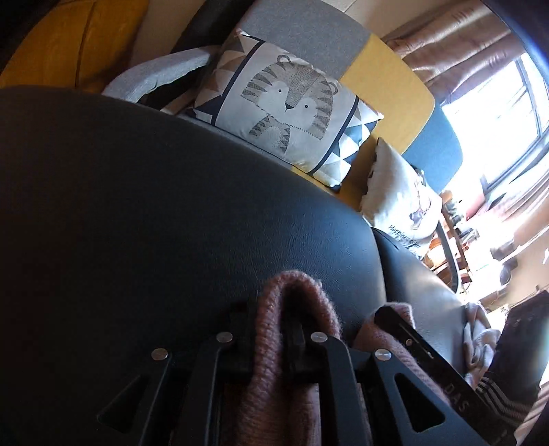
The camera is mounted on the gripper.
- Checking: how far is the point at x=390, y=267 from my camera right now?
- Close to 27.0 centimeters.
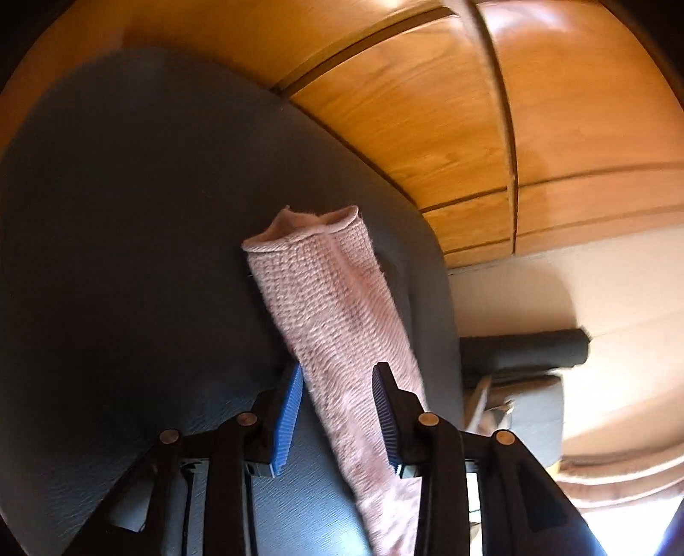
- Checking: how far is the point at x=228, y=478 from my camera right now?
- Close to 5.1 centimeters.
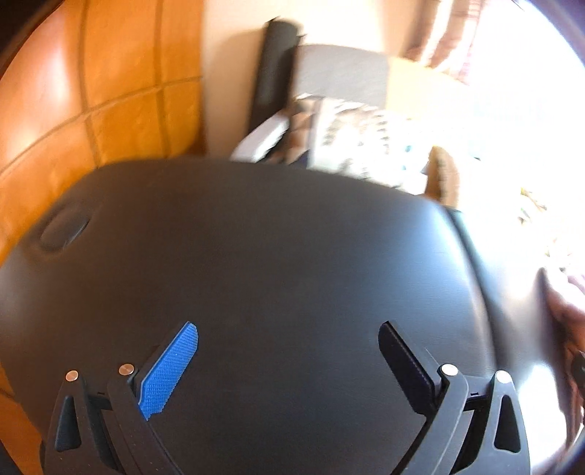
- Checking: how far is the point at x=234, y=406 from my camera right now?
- Close to 11.4 centimeters.
